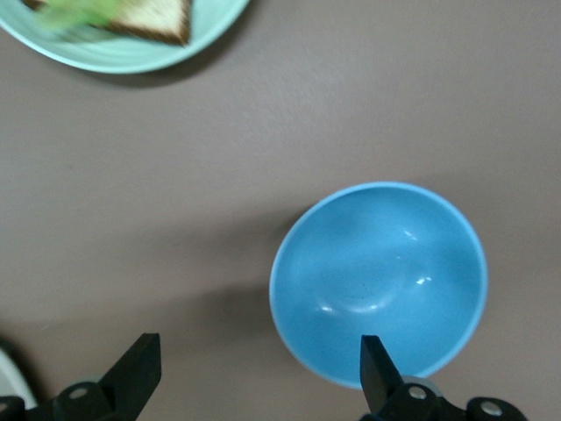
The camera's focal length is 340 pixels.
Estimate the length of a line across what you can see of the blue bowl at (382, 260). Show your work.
Actual size ≈ 13.4 cm
Edge pixels: (270, 301), (484, 264)
Size in pixels = √((484 − 270)² + (301 − 264)²) = 217 px
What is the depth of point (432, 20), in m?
0.234
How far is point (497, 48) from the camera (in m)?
0.238
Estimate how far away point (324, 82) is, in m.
0.239
